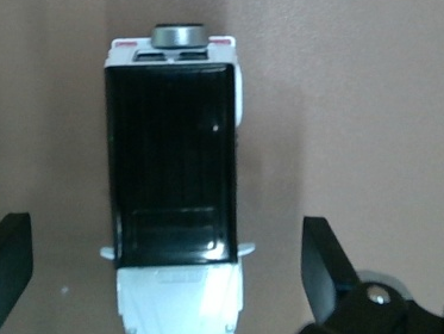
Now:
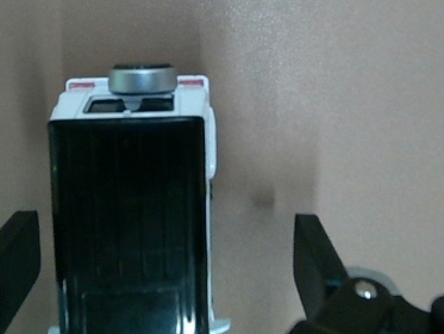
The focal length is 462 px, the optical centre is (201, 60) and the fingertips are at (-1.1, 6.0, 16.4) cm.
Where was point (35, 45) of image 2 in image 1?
[82, 12]
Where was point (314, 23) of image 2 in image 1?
out of view
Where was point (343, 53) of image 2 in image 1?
[352, 20]
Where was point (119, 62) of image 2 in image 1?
[159, 22]
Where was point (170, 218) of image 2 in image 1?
[205, 149]
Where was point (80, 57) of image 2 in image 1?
[121, 22]
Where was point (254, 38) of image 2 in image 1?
[274, 5]
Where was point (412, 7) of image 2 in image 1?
out of view
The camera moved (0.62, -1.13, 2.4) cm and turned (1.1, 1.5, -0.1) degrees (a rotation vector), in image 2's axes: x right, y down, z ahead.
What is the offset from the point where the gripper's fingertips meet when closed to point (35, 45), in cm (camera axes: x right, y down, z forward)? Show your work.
Match in image 1: (82, 12)
Lens distortion: small
Corrected for the turn = (82, 12) rotated by (-1.1, -1.5, 0.1) degrees = (69, 20)
Disparity in x = 69 - 35 = 34 px
Pixels from centre = 69 - 201 = -132 px
Depth = (focal length * move right - pixels from centre * move ahead) / disparity = (462 * 0.62 - (-132) * 2.4) / 34 = (286.44 - (-316.8)) / 34 = 603.24 / 34 = 17.7 cm
Right of the camera = (x - centre x) * depth / focal length = (35 - 201) * 17.7 / 462 = -6.4 cm
Down from the camera = (y - centre y) * depth / focal length = (45 - 60) * 17.7 / 462 = -0.6 cm
From the fingertips = (right, down, depth) - fingertips = (-6.4, -0.6, 17.7) - (-1.1, 6.0, 16.4) = (-5.3, -6.6, 1.3) cm
Would closing now pinch that exact spot? no
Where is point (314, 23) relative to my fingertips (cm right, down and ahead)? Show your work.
Match in image 1: out of view, so can't triangulate
Estimated depth: about 17.8 cm
Right of the camera = (x - centre x) * depth / focal length = (314 - 201) * 17.8 / 462 = 4.4 cm
Down from the camera = (y - centre y) * depth / focal length = (23 - 60) * 17.8 / 462 = -1.4 cm
From the fingertips = (right, down, depth) - fingertips = (4.4, -1.4, 17.8) - (-1.1, 6.0, 16.4) = (5.5, -7.4, 1.4) cm
Would closing now pinch that exact spot? no
